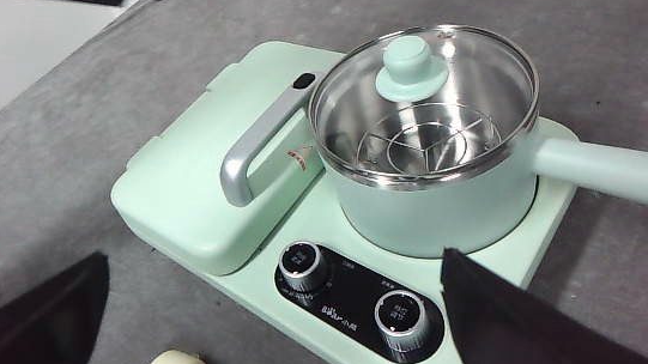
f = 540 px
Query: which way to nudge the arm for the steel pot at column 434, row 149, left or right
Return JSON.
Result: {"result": "right"}
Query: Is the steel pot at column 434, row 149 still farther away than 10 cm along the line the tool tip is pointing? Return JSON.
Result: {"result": true}
